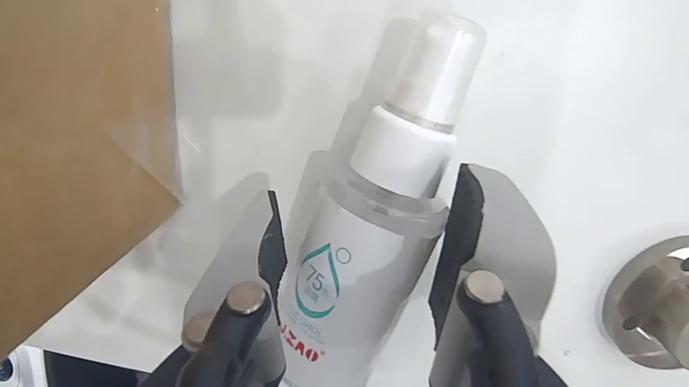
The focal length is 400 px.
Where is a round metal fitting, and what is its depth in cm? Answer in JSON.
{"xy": [681, 303], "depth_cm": 13.3}
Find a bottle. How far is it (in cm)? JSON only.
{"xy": [376, 226], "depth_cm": 10.1}
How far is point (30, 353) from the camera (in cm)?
51.1
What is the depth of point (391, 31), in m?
0.123
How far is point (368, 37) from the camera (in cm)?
12.5
